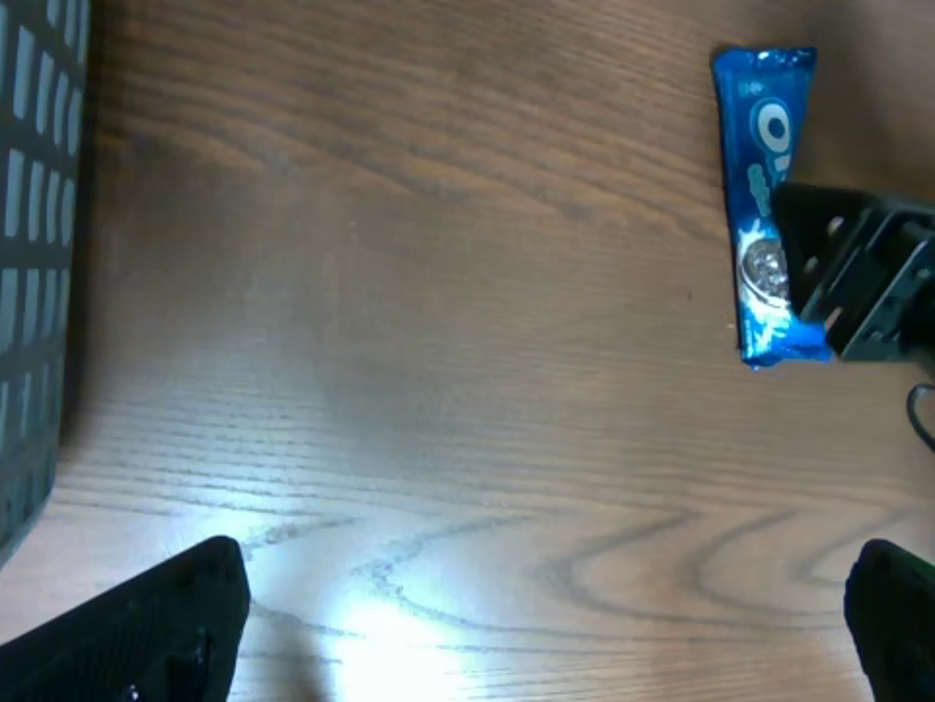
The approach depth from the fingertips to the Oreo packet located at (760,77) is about 36 cm.
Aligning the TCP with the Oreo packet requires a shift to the right.
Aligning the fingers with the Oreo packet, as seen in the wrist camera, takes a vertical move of 5 cm up.
